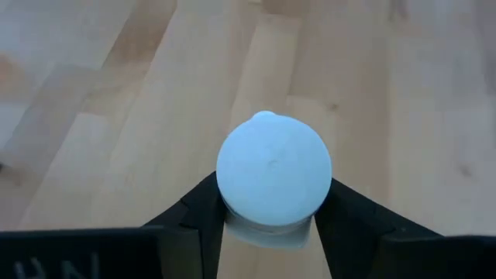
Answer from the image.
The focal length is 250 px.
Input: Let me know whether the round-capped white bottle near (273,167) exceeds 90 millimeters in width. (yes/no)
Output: no
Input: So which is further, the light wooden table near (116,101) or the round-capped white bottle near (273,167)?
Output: the light wooden table
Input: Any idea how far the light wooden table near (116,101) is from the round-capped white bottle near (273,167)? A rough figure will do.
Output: 21 centimeters
